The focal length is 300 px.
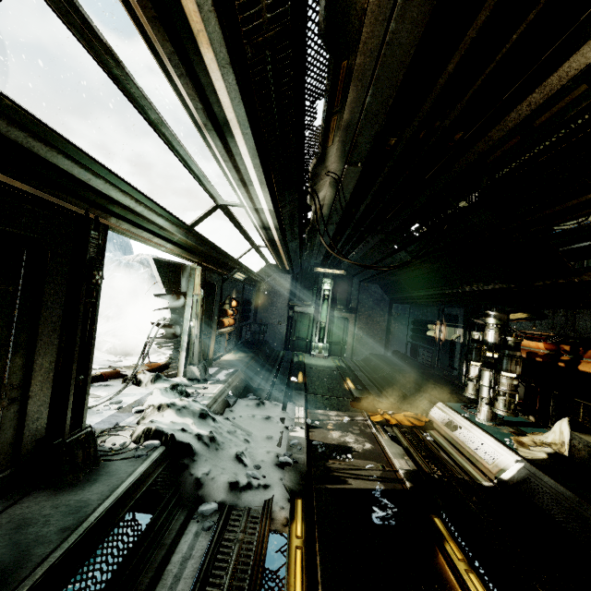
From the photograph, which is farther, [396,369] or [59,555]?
[396,369]

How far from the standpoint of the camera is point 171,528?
10.2 ft

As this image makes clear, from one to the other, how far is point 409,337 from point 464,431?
9475 millimetres

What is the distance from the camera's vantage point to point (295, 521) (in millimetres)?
3367

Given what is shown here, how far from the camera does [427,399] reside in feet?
26.7

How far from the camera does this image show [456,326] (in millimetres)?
10719

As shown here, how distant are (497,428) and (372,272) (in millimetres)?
7249

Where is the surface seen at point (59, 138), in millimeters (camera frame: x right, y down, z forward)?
(-1853, -1236, 2320)

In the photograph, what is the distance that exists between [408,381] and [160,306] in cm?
1556

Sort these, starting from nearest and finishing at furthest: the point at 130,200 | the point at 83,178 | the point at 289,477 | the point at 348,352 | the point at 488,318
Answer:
the point at 83,178, the point at 130,200, the point at 289,477, the point at 488,318, the point at 348,352

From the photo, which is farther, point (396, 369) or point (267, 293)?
point (267, 293)

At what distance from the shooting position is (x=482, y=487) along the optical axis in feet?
15.2

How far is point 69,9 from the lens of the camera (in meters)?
1.73

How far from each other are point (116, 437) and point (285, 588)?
109 inches

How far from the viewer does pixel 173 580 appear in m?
2.56

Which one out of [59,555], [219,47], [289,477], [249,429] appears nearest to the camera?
[219,47]

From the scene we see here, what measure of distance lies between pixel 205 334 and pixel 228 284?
2193 millimetres

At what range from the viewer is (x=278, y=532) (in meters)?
3.28

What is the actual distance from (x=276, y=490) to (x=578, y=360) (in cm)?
656

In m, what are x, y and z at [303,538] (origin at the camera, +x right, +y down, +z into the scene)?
(0.08, 2.58, 3.13)

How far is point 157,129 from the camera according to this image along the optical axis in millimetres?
2871

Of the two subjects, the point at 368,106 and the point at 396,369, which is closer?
the point at 368,106

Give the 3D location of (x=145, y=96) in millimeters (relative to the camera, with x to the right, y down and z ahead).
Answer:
(-1241, -1645, 2443)
